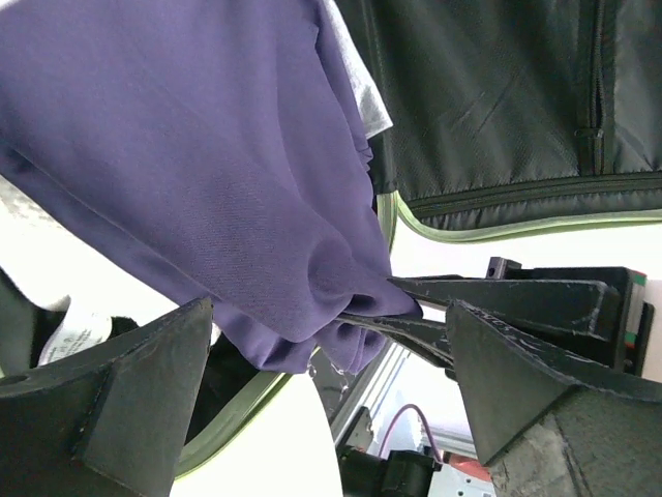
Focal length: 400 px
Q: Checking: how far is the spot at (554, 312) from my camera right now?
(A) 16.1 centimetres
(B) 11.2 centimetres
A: A
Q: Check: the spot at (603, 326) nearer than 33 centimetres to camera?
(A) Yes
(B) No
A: A
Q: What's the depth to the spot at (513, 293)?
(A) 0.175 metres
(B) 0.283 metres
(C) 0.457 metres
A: A
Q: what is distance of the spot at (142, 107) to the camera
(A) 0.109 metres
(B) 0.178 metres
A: B
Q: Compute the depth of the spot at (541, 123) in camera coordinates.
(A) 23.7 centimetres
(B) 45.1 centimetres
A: B
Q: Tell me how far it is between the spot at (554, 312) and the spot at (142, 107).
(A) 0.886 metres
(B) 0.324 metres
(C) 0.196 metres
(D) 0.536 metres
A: C
